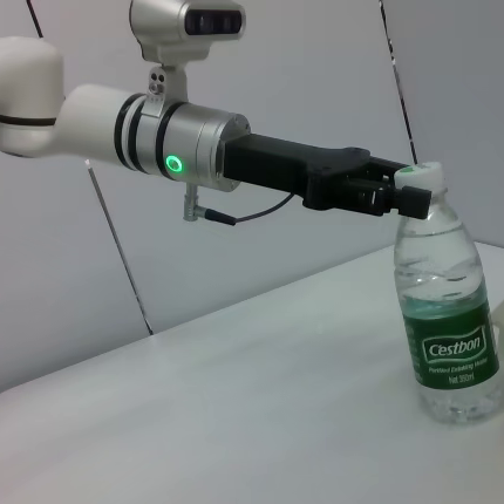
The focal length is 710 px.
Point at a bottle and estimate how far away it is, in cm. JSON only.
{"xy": [440, 281], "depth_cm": 47.1}
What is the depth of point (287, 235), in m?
0.935
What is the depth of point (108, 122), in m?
0.516
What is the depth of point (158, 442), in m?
0.611
